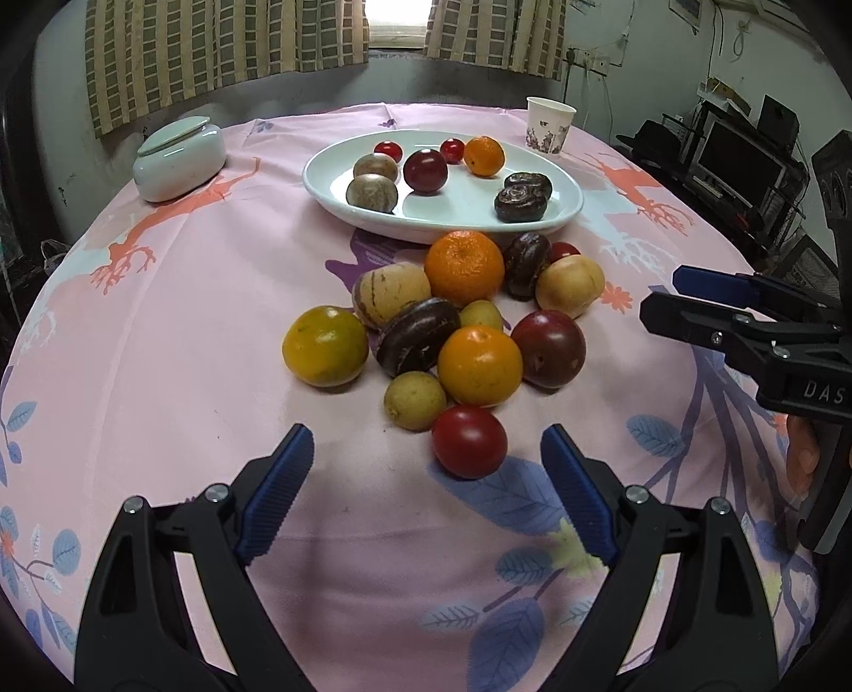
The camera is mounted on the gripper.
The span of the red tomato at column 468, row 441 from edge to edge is 3 centimetres.
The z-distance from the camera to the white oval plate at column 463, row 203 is 28 centimetres.
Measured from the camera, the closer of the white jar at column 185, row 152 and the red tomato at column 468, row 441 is the red tomato.
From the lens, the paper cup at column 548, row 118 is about 35 centimetres away.
